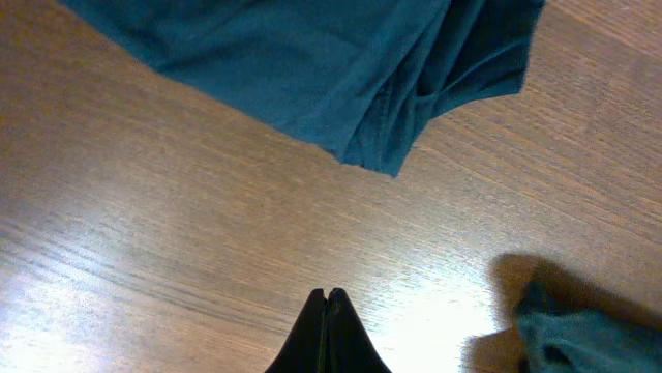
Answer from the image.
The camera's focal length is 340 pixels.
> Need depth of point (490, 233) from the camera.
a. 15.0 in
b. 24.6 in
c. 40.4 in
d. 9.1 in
d.
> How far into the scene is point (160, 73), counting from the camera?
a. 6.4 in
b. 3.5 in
a.
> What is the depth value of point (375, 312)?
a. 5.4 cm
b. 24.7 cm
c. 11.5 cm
b.
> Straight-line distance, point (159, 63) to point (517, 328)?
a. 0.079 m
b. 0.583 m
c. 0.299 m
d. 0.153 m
c.
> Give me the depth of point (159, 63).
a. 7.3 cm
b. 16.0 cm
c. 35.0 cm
b.
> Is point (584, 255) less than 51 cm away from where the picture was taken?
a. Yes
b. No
a.
